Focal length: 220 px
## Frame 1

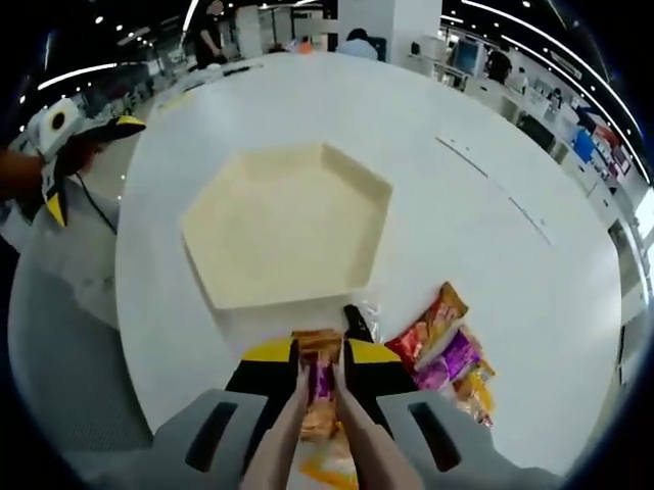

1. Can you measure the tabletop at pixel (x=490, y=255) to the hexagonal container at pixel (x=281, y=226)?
246 mm.
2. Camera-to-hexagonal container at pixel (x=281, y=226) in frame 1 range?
219 mm.
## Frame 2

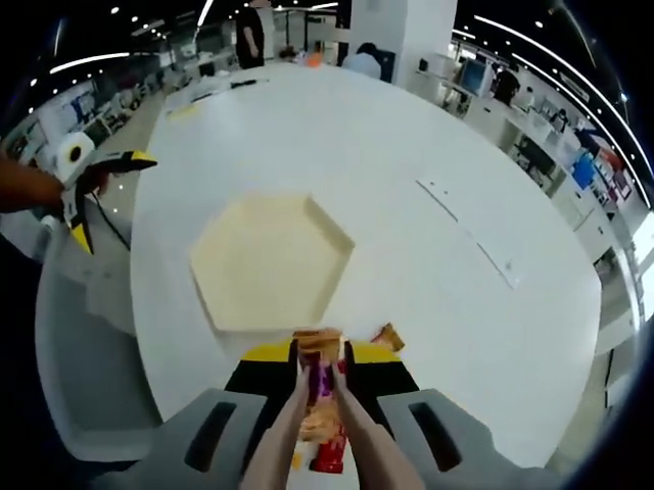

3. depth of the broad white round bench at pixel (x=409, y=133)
541 mm.
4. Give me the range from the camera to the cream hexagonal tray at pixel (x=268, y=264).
287 mm.
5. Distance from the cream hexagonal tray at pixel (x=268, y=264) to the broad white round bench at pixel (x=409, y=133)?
547 mm.
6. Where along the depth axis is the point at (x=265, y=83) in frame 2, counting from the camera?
829 mm.
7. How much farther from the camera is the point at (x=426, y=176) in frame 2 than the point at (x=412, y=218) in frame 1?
192 mm.
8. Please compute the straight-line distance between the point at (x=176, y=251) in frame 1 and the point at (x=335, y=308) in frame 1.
192 mm.
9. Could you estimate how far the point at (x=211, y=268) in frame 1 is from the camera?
193 mm.
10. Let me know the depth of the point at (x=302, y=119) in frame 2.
547 mm.
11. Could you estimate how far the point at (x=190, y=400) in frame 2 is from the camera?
180 mm.
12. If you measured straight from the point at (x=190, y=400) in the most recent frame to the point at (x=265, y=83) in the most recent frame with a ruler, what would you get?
1201 mm.
